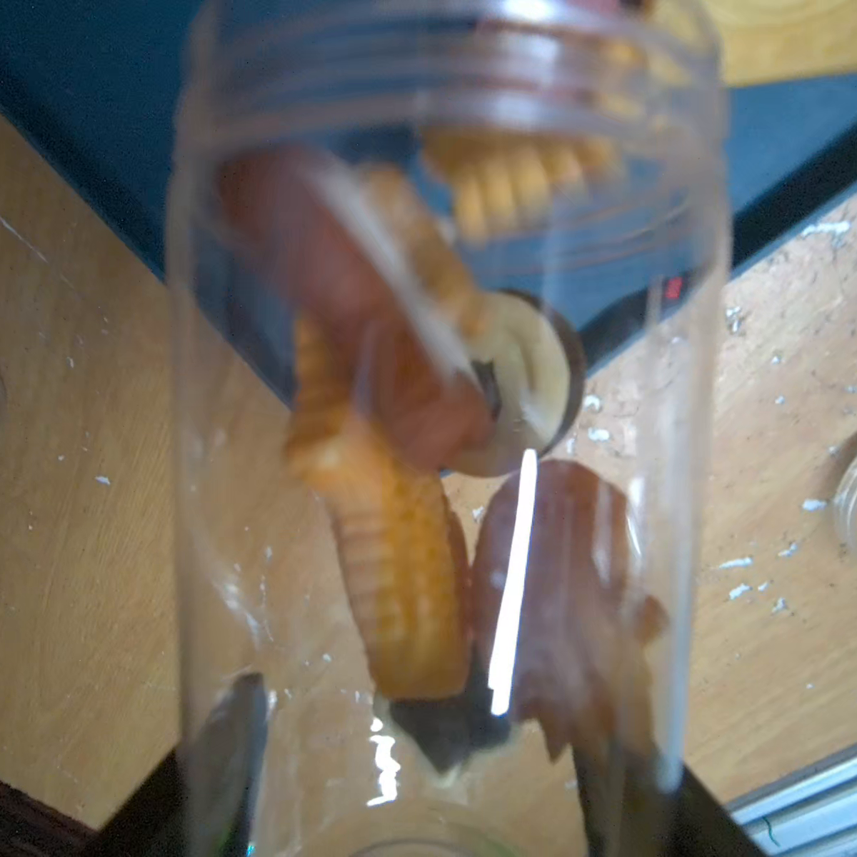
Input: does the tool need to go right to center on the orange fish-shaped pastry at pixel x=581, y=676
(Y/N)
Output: Y.
